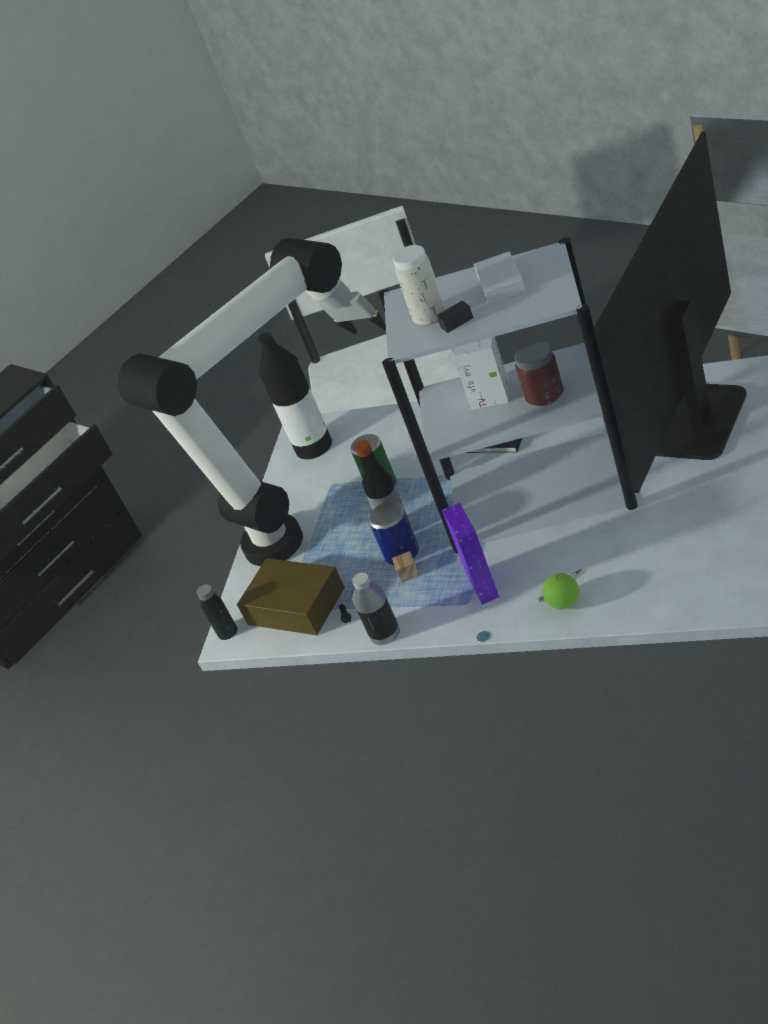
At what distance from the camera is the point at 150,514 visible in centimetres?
451.9

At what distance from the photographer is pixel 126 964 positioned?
3213 mm

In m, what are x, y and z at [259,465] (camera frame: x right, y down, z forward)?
(-0.427, -0.159, 4.533)

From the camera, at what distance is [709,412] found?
264.6 centimetres

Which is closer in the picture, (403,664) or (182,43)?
(403,664)

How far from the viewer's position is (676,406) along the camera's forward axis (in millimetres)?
2553

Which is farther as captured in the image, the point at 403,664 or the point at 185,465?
the point at 185,465

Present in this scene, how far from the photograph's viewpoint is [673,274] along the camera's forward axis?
8.085 ft

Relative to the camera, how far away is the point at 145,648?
4028mm

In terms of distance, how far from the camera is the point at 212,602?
2.55m

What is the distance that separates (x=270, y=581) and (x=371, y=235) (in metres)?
1.53

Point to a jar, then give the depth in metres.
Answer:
(538, 374), 2.398 metres

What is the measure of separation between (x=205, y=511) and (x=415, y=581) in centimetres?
198.7

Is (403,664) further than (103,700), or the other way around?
(103,700)

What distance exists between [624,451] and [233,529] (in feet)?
7.12

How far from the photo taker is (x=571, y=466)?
265.9cm

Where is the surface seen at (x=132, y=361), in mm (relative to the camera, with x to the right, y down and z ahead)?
(-461, -276, 2424)

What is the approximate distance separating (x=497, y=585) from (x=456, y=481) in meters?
0.32
